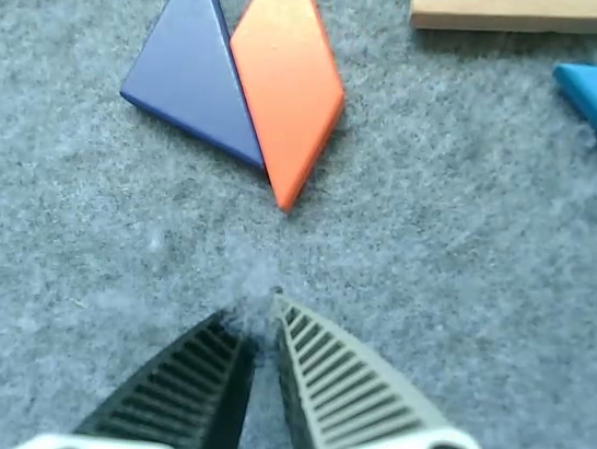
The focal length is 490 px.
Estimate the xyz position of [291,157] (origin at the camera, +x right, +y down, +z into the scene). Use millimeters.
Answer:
(-2, -18, 131)

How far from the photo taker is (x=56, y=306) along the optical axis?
0.479 feet

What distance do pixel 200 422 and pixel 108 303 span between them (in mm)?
68

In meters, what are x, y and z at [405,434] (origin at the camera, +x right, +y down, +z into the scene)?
(0.017, 0.034, 0.080)

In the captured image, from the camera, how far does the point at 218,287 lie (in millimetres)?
140

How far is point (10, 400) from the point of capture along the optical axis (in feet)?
0.478

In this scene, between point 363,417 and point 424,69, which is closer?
point 363,417

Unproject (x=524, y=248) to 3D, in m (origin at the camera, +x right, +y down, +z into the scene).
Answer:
(0.059, 0.006, 0.130)

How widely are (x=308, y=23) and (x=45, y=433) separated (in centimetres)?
13.9

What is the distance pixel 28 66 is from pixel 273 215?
0.300 ft

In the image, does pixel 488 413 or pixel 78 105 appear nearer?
pixel 488 413

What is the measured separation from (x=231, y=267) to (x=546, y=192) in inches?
3.41

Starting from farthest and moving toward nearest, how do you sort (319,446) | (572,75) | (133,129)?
(133,129) > (572,75) > (319,446)

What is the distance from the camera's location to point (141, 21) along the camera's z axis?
15.0 cm

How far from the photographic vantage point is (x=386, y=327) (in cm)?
13.3

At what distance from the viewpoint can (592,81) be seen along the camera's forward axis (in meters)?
0.122

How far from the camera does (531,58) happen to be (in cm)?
13.4

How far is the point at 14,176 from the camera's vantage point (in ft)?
0.496

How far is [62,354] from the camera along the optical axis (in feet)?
0.474

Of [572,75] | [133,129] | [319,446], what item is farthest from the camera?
[133,129]

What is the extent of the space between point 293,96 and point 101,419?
0.089m

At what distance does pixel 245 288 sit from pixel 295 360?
4.1cm

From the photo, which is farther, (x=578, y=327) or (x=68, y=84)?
(x=68, y=84)
